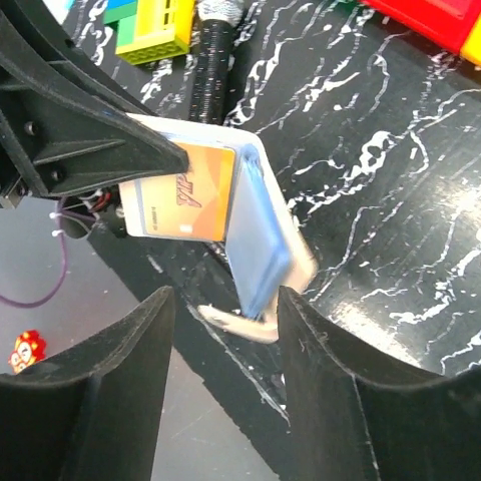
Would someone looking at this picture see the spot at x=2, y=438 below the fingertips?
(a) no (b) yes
b
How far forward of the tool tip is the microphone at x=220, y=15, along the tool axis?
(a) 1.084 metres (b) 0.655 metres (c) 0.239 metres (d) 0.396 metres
d
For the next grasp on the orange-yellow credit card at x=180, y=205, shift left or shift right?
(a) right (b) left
b
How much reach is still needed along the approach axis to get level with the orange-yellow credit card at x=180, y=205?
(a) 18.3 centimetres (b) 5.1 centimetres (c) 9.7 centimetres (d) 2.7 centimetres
c
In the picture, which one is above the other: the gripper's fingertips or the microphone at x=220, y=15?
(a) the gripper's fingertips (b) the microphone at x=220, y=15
b
